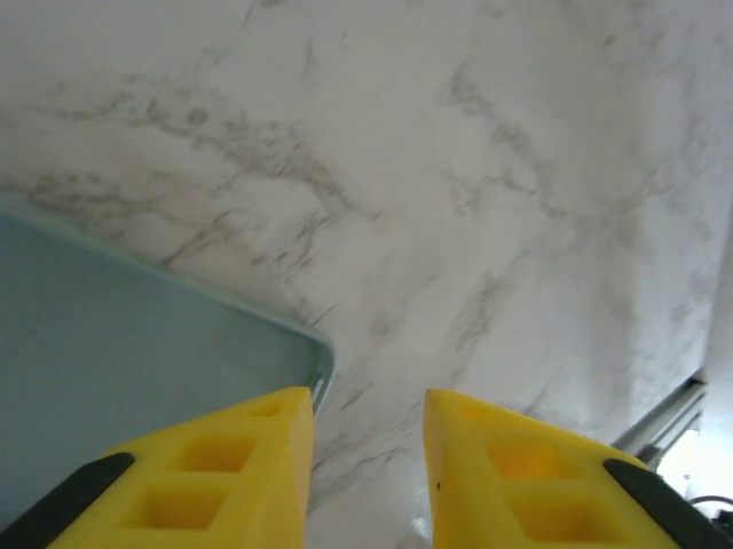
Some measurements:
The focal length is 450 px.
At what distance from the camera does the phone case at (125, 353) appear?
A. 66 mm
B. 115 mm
B
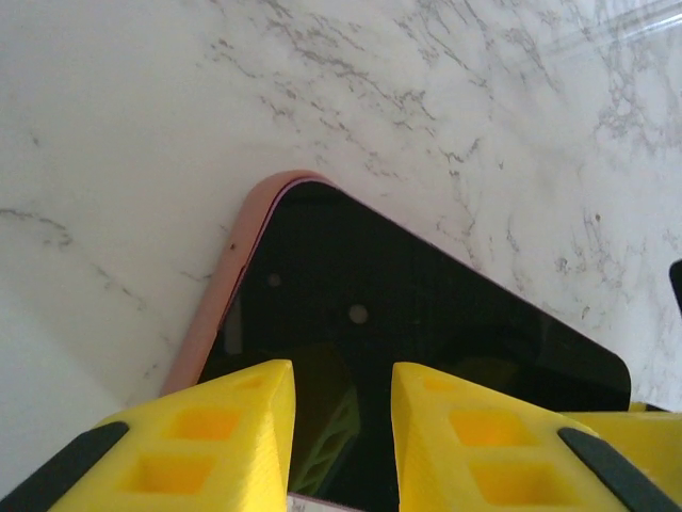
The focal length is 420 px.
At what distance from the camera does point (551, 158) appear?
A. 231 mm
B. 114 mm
A
